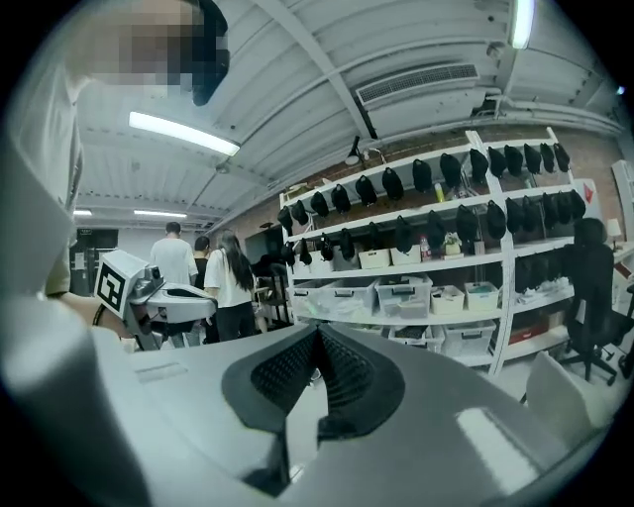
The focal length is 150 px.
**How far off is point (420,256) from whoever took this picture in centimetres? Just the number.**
106

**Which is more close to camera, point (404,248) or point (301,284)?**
point (404,248)

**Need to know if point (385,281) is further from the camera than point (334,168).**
no

